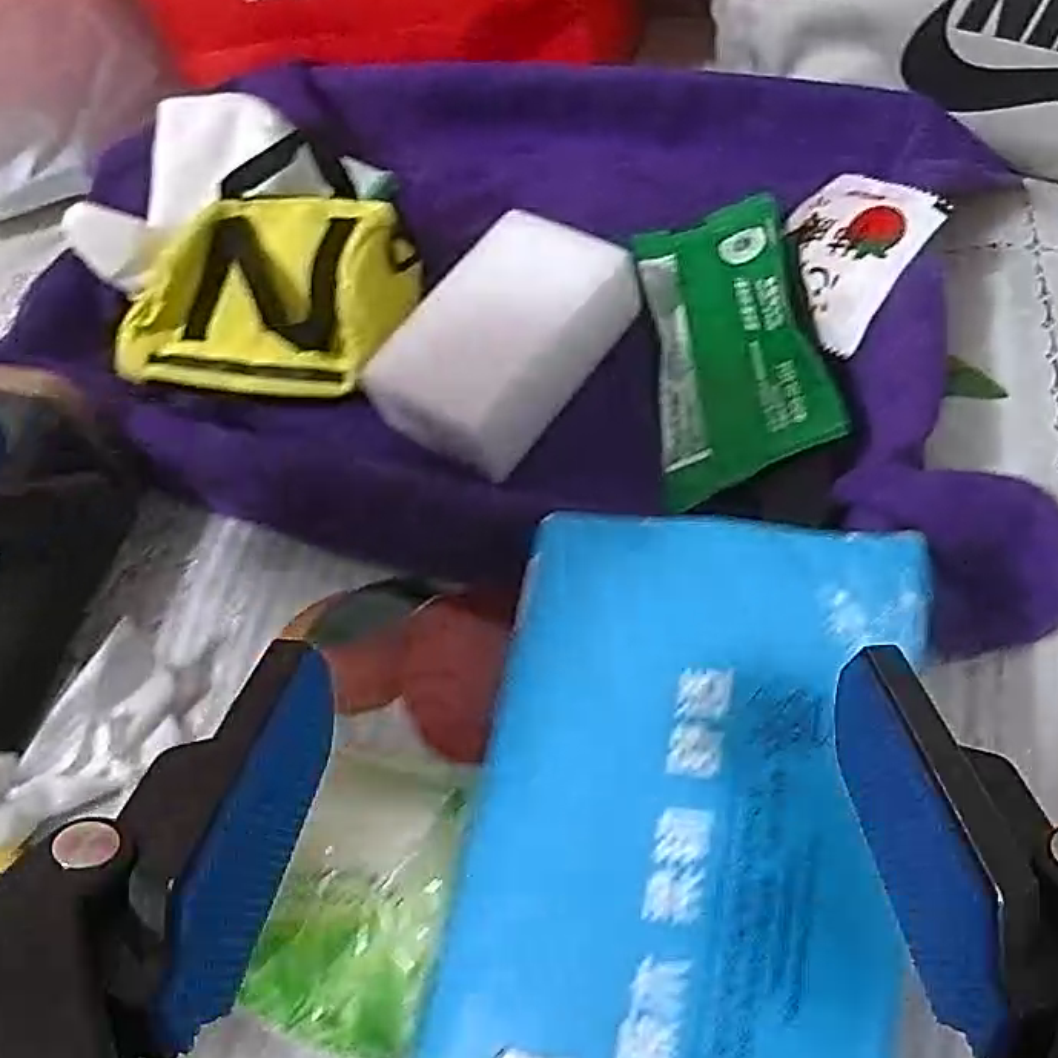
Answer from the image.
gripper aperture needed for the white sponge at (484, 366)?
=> Around 5.6 centimetres, I'd say.
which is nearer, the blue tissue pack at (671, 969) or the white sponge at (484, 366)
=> The blue tissue pack is closer to the camera.
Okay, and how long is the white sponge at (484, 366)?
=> I make the white sponge at (484, 366) about 8.5 centimetres.
